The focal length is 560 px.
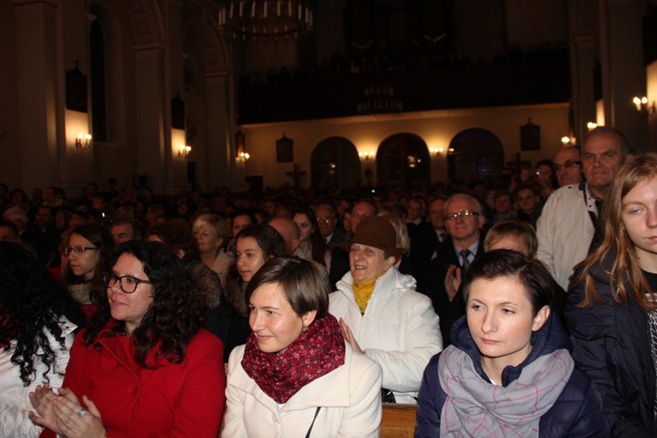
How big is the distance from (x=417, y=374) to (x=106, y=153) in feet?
50.9

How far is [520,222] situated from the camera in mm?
3617

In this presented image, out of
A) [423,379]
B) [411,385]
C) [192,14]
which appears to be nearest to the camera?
[423,379]

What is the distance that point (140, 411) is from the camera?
2.43 meters

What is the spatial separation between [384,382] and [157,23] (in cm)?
1666

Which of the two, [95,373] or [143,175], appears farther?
[143,175]

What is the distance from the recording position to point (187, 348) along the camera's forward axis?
98.3 inches

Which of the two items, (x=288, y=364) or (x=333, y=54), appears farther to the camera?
(x=333, y=54)

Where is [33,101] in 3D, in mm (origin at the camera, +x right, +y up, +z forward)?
(-6774, 2688, 12844)

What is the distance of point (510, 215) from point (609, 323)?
5.07 m

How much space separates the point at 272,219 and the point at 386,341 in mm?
2150

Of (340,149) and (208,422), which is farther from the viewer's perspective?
(340,149)

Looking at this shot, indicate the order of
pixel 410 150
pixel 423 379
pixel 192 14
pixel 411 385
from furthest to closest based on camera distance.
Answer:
1. pixel 410 150
2. pixel 192 14
3. pixel 411 385
4. pixel 423 379

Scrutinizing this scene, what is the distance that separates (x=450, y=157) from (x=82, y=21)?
49.1 feet

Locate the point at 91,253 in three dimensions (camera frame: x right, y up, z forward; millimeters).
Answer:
(-1724, -253, 4074)

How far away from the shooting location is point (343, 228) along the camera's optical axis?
7941 millimetres

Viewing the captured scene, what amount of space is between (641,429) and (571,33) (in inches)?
744

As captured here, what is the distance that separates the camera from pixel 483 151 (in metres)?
23.2

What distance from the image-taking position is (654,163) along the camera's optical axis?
7.01 feet

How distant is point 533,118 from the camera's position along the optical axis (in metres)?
22.3

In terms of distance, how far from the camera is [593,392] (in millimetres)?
2088

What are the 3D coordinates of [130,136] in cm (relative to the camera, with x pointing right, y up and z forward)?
(-621, 261, 1762)

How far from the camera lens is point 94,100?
16.5m
